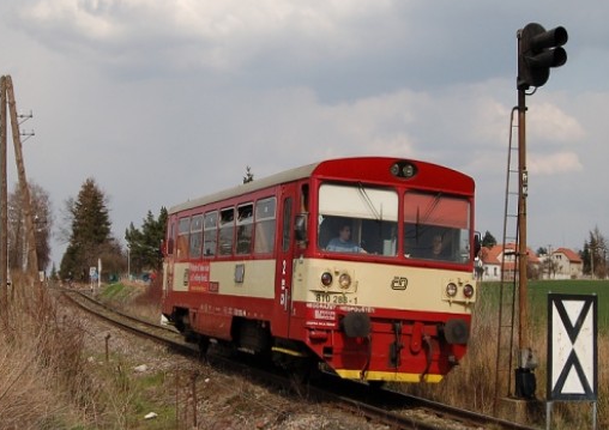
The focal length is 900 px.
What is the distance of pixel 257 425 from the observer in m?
11.0

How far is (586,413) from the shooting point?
10780 mm

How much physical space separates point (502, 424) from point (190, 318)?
28.2ft

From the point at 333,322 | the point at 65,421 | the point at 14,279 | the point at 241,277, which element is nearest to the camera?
the point at 65,421

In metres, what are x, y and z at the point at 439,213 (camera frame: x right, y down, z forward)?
(1.78, -0.02, 11.88)

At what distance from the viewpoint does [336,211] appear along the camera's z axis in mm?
11294

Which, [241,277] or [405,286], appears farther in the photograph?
[241,277]

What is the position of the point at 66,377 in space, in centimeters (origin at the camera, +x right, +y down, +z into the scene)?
(-310, 213, 1162)

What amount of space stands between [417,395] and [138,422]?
4.01 metres

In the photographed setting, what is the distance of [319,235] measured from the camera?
1109cm

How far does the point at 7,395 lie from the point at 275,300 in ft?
15.7

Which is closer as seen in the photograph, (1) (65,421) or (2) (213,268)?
(1) (65,421)

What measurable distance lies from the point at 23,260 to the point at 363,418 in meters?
54.2

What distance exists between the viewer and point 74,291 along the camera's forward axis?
6165 cm

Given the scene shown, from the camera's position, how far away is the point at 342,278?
11.0 m

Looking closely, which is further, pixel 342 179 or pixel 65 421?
pixel 342 179

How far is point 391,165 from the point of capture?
1161cm

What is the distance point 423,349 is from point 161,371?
6456 mm

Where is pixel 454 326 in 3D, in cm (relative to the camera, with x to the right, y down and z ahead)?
(189, 140, 1133)

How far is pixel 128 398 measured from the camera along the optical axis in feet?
29.4

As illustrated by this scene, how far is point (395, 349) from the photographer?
1119cm

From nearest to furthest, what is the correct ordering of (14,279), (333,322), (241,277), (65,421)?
1. (65,421)
2. (333,322)
3. (241,277)
4. (14,279)

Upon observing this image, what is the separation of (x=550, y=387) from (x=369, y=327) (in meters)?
2.30
